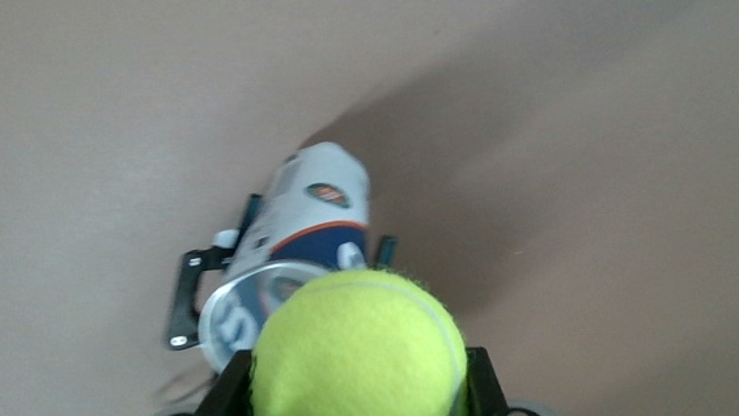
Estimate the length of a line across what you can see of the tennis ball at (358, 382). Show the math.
Real span ≈ 5.8 cm
Opposite edges: (251, 382), (464, 382)
Span in the image = 464 - 251 = 213 px
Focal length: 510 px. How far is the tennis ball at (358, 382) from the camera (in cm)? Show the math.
Distance from the camera = focal length × real span / span in the image = 510 × 5.8 / 213 = 13.9 cm
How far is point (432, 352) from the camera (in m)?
0.14
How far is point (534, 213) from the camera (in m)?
0.44
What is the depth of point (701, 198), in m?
0.43
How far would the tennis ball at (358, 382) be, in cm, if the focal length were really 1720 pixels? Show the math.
Distance from the camera = focal length × real span / span in the image = 1720 × 5.8 / 213 = 46.8 cm
